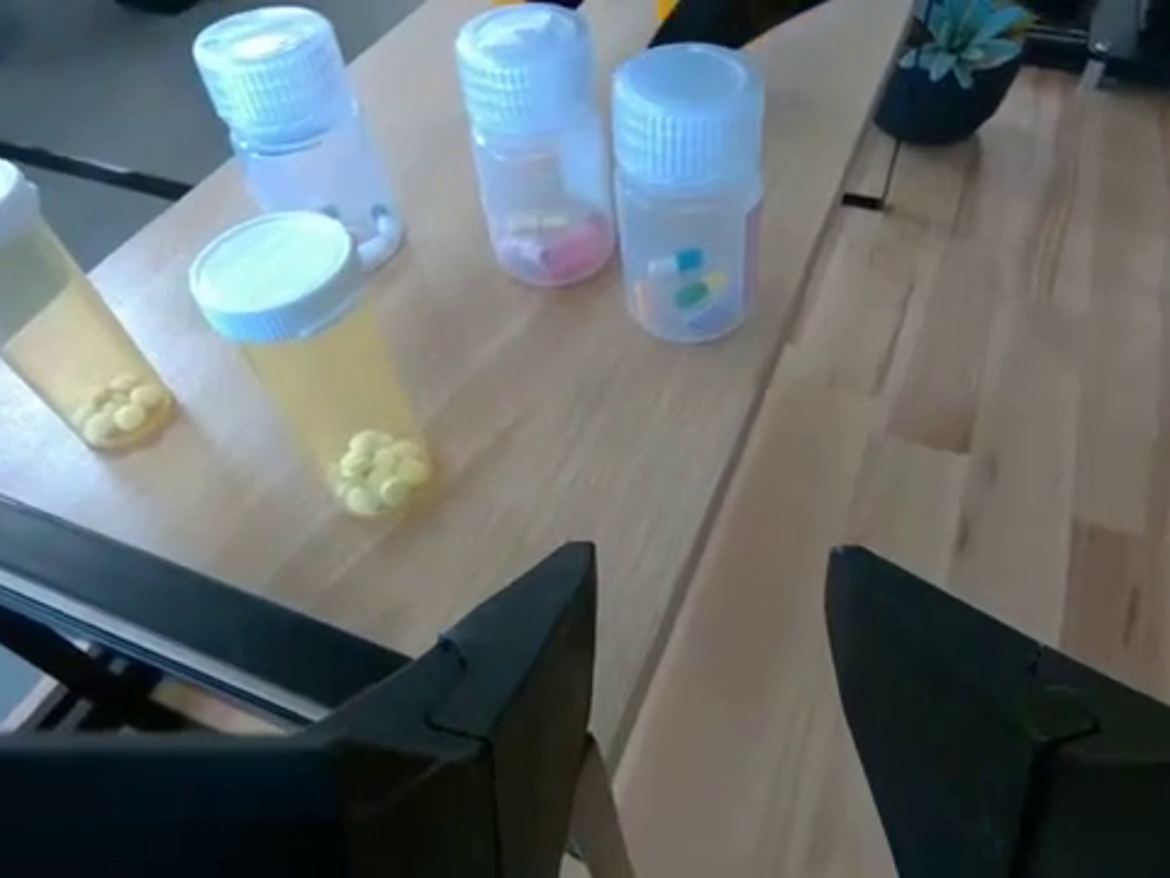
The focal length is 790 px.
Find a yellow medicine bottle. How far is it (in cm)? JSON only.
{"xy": [276, 276], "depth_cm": 12.5}
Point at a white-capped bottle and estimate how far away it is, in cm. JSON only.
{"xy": [688, 86], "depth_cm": 16.1}
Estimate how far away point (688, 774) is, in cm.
27.2
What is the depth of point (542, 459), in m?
0.177
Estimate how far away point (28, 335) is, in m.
0.160
